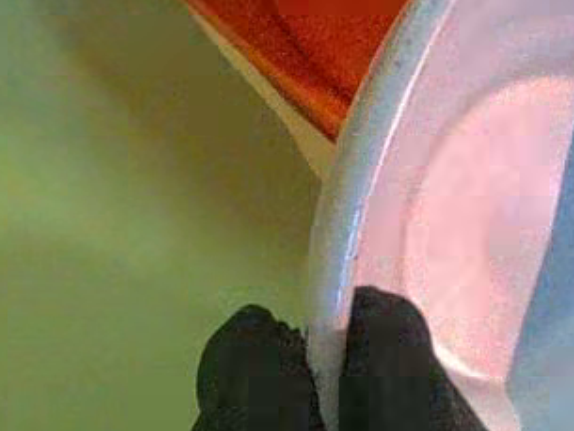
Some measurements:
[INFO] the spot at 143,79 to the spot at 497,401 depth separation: 1.5 inches
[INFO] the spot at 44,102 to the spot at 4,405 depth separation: 1.9 inches
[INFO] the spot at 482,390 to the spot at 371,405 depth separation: 3.2 inches
